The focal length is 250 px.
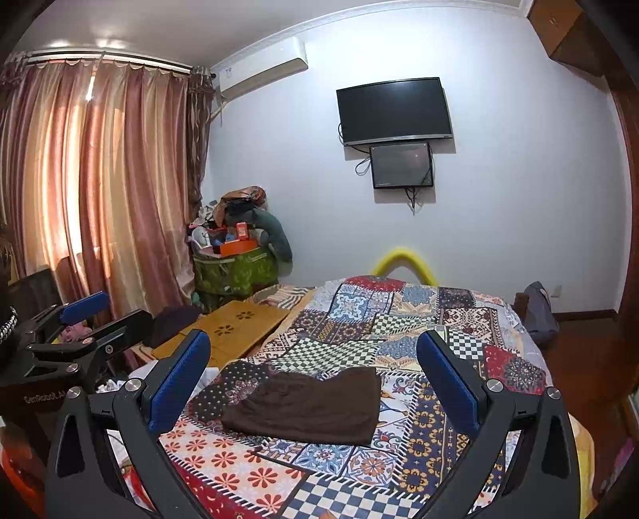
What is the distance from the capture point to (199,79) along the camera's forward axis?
1.677 meters

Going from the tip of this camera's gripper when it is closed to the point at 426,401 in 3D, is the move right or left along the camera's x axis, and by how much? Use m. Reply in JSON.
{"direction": "right", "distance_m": 0.205}

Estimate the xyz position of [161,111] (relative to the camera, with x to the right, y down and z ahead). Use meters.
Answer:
(-1.291, -1.321, 1.511)

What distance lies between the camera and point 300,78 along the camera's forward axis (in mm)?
1530

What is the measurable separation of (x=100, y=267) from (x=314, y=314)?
4.647 feet

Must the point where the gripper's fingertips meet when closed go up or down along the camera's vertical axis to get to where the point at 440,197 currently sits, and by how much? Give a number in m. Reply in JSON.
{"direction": "up", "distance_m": 0.477}

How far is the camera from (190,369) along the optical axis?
0.300 ft

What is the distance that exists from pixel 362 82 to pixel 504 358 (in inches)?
70.25

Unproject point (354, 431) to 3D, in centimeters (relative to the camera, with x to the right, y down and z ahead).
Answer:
(6.2, 24.4, 30.1)

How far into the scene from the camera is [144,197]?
4.822ft

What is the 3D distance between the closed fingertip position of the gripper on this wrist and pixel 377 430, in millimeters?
299

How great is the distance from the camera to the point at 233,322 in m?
0.945

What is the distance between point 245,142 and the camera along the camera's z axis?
1896 mm

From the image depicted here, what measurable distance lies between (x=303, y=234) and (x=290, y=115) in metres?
0.966

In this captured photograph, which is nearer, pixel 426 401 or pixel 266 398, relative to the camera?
pixel 426 401

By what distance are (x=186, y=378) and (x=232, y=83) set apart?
2.352 m

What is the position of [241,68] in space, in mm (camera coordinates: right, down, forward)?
(-615, -1706, 1567)

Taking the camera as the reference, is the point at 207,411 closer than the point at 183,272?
Yes

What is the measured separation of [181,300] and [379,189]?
163.8 centimetres

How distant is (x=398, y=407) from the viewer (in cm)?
35.8

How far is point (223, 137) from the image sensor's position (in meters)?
1.981

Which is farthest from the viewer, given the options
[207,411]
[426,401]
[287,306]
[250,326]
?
[287,306]

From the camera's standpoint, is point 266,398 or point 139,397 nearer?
point 139,397

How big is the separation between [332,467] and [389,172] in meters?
1.533

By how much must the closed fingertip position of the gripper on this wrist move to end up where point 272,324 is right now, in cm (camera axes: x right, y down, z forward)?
(-15.1, 19.0, 78.7)

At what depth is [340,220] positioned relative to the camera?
1741mm

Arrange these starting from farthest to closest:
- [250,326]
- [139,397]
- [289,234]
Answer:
1. [289,234]
2. [250,326]
3. [139,397]
